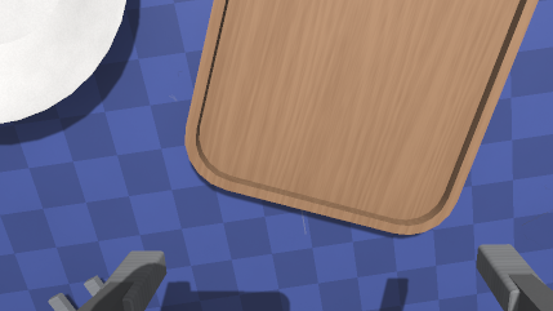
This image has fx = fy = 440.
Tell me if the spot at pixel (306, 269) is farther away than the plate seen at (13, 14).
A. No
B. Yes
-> B
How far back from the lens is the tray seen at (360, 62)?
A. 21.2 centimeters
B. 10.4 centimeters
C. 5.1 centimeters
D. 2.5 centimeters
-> A
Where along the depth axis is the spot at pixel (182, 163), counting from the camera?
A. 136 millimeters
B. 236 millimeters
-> B
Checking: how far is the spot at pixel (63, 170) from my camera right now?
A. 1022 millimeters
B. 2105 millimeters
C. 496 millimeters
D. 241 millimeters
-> D
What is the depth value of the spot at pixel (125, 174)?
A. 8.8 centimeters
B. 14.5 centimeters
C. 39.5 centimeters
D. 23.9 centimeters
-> D
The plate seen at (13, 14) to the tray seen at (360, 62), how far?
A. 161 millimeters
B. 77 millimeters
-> A
